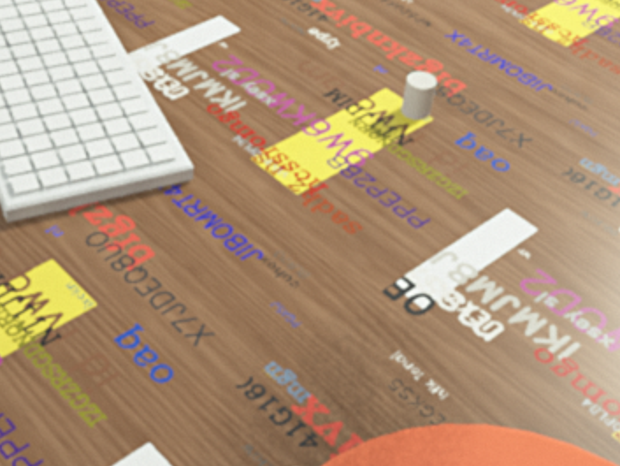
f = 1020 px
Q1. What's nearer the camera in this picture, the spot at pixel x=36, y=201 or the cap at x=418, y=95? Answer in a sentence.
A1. Of the two, the spot at pixel x=36, y=201 and the cap at x=418, y=95, the one nearest the camera is the spot at pixel x=36, y=201.

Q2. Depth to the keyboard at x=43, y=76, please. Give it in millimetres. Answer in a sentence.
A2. From the viewpoint of this photo, the keyboard at x=43, y=76 is 750 mm away.

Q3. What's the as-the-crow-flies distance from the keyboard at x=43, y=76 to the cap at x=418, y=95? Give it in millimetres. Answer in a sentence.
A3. Measured in 3D, the distance from the keyboard at x=43, y=76 to the cap at x=418, y=95 is 280 mm.

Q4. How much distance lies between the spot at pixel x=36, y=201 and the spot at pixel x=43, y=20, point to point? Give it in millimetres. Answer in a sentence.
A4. Taking depth into account, the spot at pixel x=36, y=201 and the spot at pixel x=43, y=20 are 214 mm apart.

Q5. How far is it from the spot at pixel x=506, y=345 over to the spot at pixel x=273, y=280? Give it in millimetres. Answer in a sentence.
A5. The distance from the spot at pixel x=506, y=345 to the spot at pixel x=273, y=280 is 148 mm.

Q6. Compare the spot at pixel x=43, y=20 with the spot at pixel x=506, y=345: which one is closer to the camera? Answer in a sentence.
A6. Depth-wise, of the spot at pixel x=43, y=20 and the spot at pixel x=506, y=345, the nearer is the spot at pixel x=506, y=345.

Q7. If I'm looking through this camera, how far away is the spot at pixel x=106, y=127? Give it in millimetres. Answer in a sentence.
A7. The distance from the camera to the spot at pixel x=106, y=127 comes out to 712 mm.

